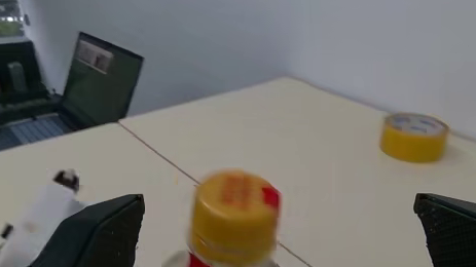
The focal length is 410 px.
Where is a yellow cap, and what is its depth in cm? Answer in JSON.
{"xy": [235, 204], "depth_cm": 11.1}
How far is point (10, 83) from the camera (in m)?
1.43
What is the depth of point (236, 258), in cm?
11.4
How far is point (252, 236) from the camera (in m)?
0.11
